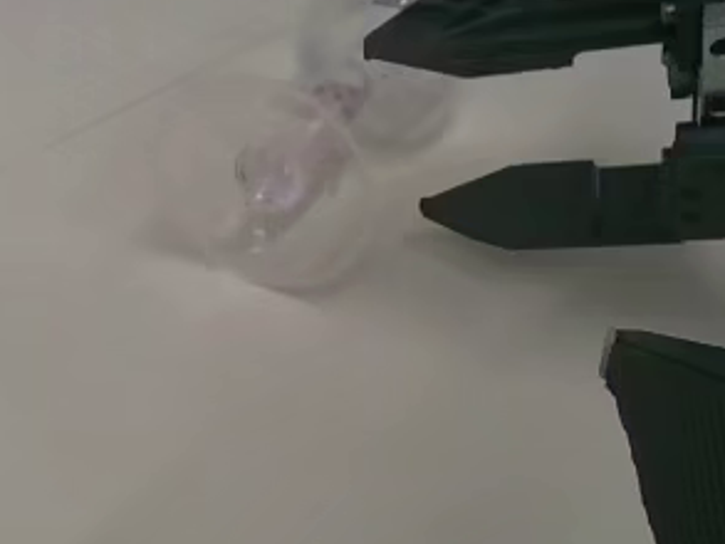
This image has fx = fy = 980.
Looking at the spot at pixel (456, 372) and the spot at pixel (669, 493), the camera sits closer to the spot at pixel (669, 493).
The estimated depth of the spot at pixel (496, 13) from the camera is 257 millimetres.
For the spot at pixel (209, 419) versus the spot at pixel (273, 102), closer to the camera is the spot at pixel (209, 419).
The spot at pixel (456, 372) and the spot at pixel (669, 493) are 179 millimetres apart.
